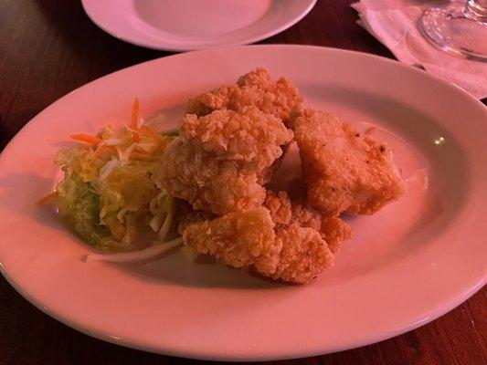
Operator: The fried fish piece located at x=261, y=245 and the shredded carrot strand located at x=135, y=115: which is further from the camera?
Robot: The shredded carrot strand.
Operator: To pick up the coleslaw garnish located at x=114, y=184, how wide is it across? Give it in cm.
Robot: About 8.0 centimetres, judging by the image.
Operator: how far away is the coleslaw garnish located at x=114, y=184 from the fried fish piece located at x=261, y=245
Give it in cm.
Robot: Close to 10.0 centimetres.
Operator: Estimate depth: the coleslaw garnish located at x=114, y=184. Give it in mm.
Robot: Around 409 millimetres.
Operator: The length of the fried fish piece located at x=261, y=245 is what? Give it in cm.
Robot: My estimate is 7.0 centimetres.
